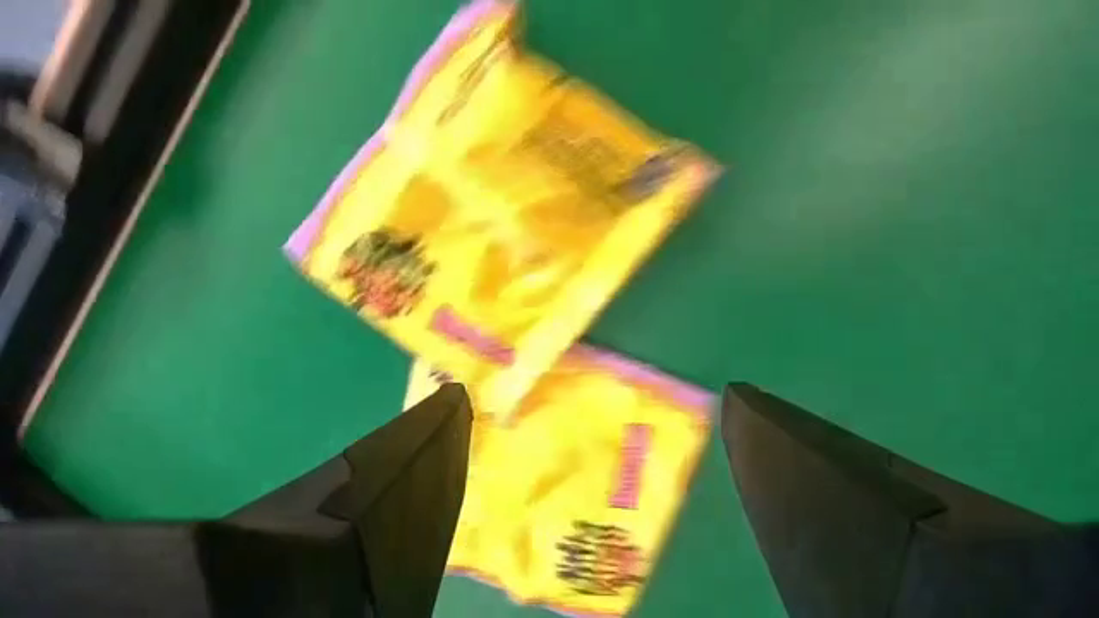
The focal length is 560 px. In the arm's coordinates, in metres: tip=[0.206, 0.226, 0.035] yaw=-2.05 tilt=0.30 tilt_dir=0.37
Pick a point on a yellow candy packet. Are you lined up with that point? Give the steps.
Yellow candy packet: pixel (509, 196)
Going straight down, the gripper lands at: (625, 363)
Error right in the picture: about -0.027 m
Error up in the picture: about 0.043 m
Picture right, in the arm's axes = (cos(yaw), sin(yaw)) = (cos(-2.05), sin(-2.05)) = (-0.461, -0.887)
Picture up, in the arm's axes = (-sin(yaw), cos(yaw)) = (0.887, -0.461)
Move = error right * picture right + error up * picture up = -0.027 * (-0.461, -0.887) + 0.043 * (0.887, -0.461) = (0.051, 0.004) m
New position = tip + move = (0.206, 0.226) + (0.051, 0.004) = (0.257, 0.230) m
Length of the move = sqrt(0.051^2 + 0.004^2) = 0.051 m
Lined up (within 0.02 m)? 0.051 >= 0.02, so no
